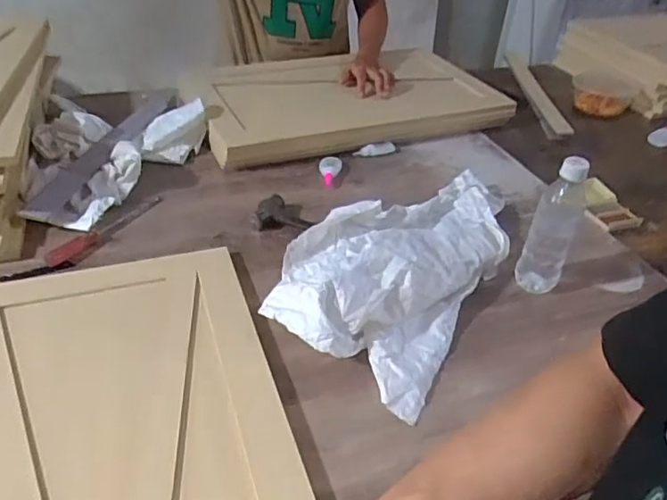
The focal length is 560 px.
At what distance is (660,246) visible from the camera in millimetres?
891

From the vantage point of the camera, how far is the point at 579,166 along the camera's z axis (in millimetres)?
686

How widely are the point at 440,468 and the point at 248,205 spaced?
2.207 feet

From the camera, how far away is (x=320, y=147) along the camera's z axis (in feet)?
3.57

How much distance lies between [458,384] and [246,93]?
816 mm

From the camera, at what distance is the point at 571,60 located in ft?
5.13

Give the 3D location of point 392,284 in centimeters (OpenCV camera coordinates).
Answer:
(7.3, 4.2, 69.1)

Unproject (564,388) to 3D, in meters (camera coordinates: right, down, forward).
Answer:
(0.155, 0.093, 0.375)

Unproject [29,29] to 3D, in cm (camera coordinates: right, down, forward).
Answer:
(-62.0, -44.9, 114.6)

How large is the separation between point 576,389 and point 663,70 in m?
1.20

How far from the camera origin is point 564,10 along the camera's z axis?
7.126 ft

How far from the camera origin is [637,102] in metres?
1.28

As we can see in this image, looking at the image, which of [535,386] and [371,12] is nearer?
[535,386]

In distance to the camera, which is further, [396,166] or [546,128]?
[546,128]

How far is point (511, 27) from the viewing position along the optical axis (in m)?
2.30

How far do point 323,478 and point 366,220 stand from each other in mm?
417

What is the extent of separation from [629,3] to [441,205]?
1.81 meters

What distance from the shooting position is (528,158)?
116.7 centimetres

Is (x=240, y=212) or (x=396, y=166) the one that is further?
(x=396, y=166)

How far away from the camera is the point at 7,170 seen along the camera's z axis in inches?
31.21

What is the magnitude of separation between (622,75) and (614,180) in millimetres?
396

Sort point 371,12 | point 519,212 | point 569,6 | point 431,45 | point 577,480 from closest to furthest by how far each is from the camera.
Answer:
point 577,480 → point 519,212 → point 371,12 → point 569,6 → point 431,45

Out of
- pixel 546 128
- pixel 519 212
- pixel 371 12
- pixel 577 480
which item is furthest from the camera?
pixel 371 12
